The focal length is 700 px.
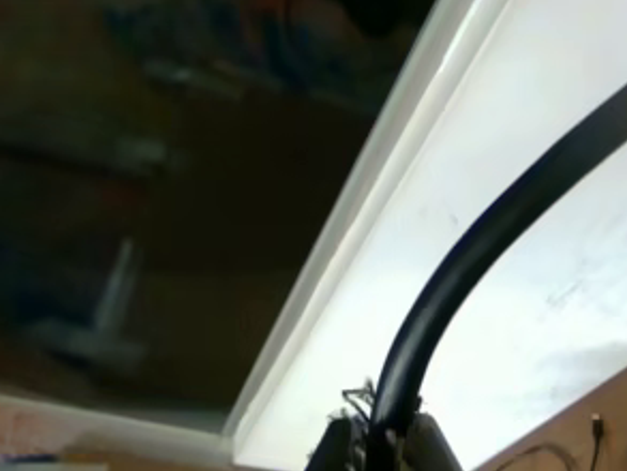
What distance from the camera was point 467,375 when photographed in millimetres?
816

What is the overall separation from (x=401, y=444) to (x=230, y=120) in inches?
58.67

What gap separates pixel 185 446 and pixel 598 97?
2.882 feet

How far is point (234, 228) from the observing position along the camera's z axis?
1.381 meters

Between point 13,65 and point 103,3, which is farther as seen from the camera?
point 103,3

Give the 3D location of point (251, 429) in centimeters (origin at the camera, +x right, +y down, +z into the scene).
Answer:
(-8.6, 27.8, 101.4)

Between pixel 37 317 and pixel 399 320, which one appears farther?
pixel 37 317

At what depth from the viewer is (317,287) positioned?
0.716 meters

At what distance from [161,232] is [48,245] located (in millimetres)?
196

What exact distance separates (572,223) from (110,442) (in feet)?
2.658

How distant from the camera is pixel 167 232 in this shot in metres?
1.334

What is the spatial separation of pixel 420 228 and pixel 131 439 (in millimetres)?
706

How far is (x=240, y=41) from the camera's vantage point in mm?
1689

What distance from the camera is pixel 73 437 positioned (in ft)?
3.567

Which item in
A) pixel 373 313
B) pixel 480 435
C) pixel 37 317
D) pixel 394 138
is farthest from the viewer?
pixel 37 317

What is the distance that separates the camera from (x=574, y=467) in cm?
80.8

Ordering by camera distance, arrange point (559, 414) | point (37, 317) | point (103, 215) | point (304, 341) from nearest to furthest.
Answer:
point (304, 341) < point (559, 414) < point (37, 317) < point (103, 215)

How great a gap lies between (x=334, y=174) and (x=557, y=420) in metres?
0.802

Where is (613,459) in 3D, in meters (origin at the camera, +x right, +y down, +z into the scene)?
(0.330, 0.246, 0.741)

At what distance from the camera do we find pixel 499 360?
779 millimetres

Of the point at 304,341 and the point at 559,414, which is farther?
the point at 559,414

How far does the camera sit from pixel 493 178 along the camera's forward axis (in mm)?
540

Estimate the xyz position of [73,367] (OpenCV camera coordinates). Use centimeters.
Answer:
(-37.9, 21.0, 114.8)
